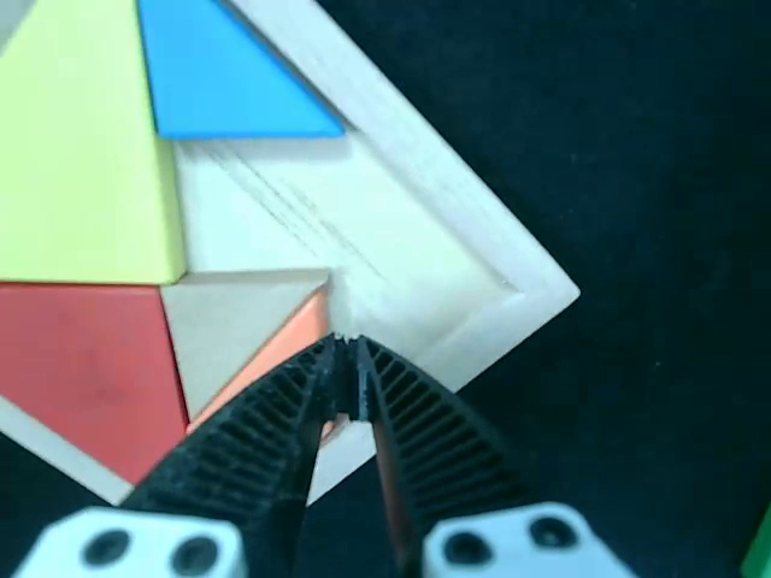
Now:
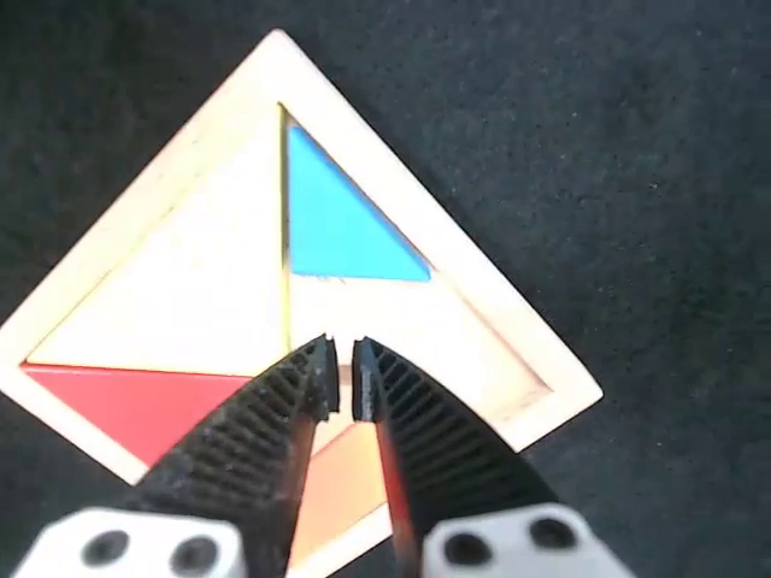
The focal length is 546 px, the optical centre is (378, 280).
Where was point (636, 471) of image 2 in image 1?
[632, 397]
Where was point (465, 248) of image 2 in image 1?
[394, 104]
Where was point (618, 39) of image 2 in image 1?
out of view
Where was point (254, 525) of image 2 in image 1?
on the gripper
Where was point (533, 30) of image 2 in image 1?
out of view
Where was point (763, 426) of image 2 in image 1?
out of view
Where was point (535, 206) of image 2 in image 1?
[481, 42]
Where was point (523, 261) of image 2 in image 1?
[471, 122]
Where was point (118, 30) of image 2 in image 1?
out of view
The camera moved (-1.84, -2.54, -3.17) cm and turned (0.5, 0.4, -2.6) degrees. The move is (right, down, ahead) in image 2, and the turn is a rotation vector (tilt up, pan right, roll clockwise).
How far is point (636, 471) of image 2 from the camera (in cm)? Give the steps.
In image 1: (632, 397)
Lens distortion: small
With the camera's turn undone = (632, 397) rotated by (-0.5, -0.4, 2.6) degrees = (622, 413)
Parallax in y = 413 - 471 = -58 px
Pixels from centre = 413 - 280 = 133 px
Depth = (focal length × move down - pixels from centre × move ahead) / parallax = (546 × (-2.54) - 133 × (-3.17)) / (-58) = (-1386.84 - (-421.61)) / (-58) = -965.23 / (-58) = 16.6 cm
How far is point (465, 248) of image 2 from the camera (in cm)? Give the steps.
In image 1: (394, 104)
Lens distortion: small
With the camera's turn undone = (394, 104) rotated by (-0.5, -0.4, 2.6) degrees = (398, 110)
Parallax in y = 110 - 248 = -138 px
Pixels from centre = 110 - 280 = -170 px
Depth = (focal length × move down - pixels from centre × move ahead) / parallax = (546 × (-2.54) - (-170) × (-3.17)) / (-138) = (-1386.84 - 538.9) / (-138) = -1925.74 / (-138) = 14.0 cm
